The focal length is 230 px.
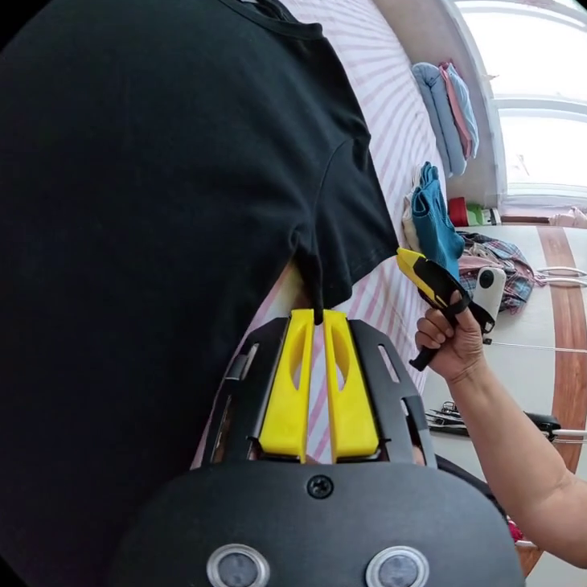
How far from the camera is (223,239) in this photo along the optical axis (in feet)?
0.479

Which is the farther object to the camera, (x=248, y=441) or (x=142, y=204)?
(x=142, y=204)

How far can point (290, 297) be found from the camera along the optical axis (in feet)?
0.629

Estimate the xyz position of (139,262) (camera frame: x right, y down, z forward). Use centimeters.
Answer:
(-8.9, -1.9, 11.4)

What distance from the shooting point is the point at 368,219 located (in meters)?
0.274

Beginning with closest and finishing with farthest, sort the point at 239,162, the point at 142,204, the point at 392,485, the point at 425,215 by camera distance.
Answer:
the point at 392,485, the point at 142,204, the point at 239,162, the point at 425,215

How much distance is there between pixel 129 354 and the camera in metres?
0.107

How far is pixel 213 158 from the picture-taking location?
13.9cm

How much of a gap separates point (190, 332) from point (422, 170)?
2.315 ft

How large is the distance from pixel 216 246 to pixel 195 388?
0.302ft

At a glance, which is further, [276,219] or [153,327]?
[276,219]

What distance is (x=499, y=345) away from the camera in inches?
42.20

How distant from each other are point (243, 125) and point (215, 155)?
4.2cm

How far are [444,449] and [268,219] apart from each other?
1573mm

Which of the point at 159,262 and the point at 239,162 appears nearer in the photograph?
the point at 159,262

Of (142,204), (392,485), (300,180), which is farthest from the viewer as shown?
(300,180)

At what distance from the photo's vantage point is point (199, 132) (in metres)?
0.131

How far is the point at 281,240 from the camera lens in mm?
165

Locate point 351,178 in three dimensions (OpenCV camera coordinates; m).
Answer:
(0.070, -0.145, 0.258)

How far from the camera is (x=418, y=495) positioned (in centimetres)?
3.5

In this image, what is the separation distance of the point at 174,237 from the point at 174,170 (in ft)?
0.147

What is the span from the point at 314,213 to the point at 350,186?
0.281ft

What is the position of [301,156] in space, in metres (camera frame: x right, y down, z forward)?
(0.005, -0.131, 0.195)
